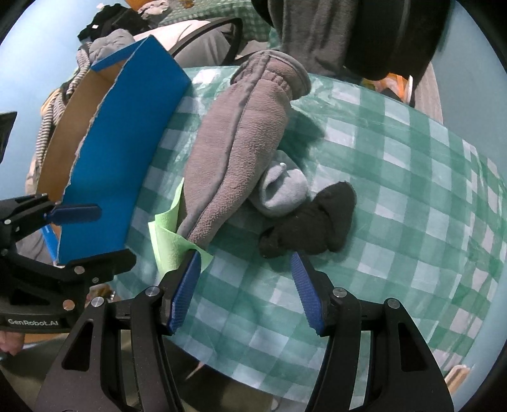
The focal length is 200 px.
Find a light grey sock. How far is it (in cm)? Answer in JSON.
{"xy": [282, 190], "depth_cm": 15.3}
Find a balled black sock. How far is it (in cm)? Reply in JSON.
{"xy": [314, 222], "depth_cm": 14.5}
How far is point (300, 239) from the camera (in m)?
0.146
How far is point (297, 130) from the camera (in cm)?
19.6
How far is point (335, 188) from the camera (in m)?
0.147
